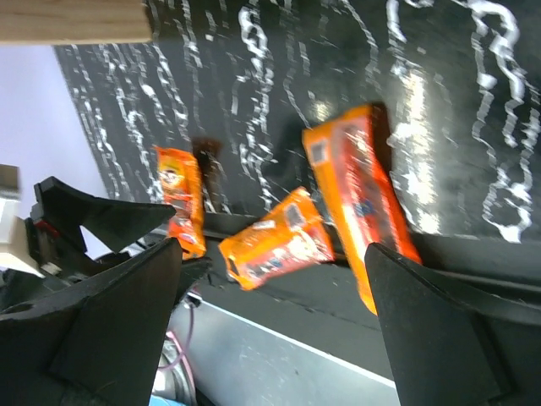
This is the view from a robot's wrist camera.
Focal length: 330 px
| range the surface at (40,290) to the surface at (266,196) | 21.5 centimeters |
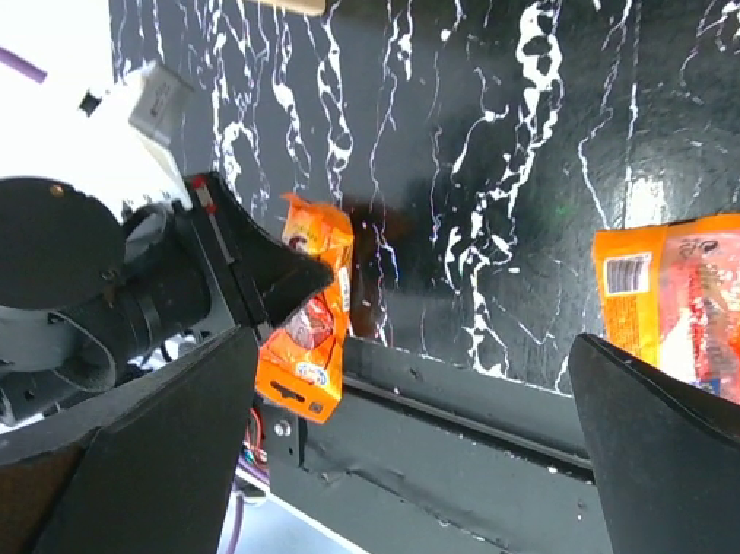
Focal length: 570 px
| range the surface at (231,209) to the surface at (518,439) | 21.4 centimeters |
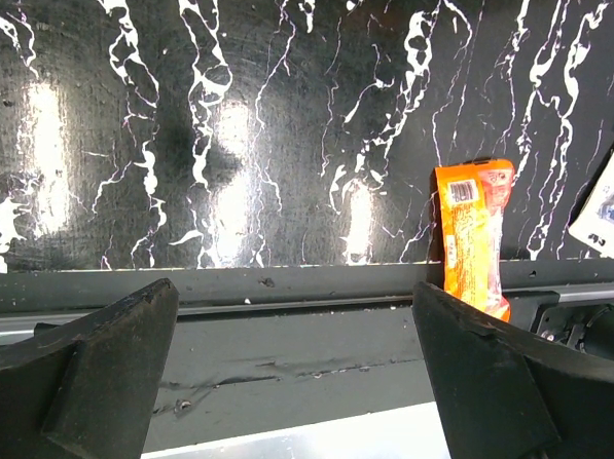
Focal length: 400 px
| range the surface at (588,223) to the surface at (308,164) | 33.3 centimeters |
